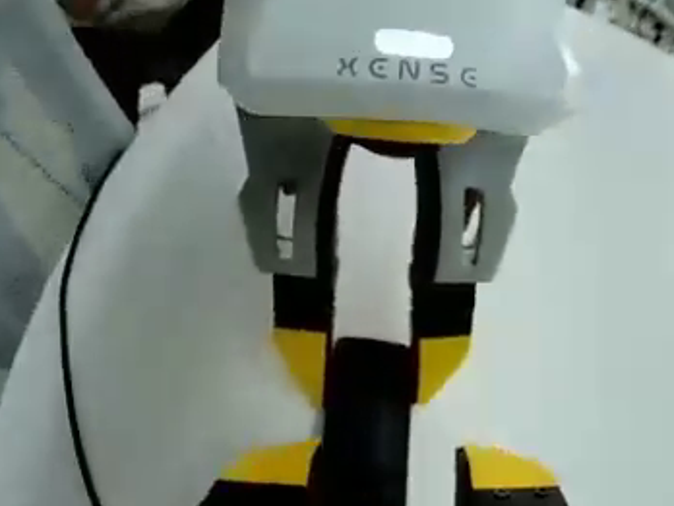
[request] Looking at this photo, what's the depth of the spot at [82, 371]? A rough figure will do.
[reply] 18 cm
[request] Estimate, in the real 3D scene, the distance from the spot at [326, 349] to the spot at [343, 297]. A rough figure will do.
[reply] 6 cm
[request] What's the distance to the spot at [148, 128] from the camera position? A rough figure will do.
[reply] 27 cm
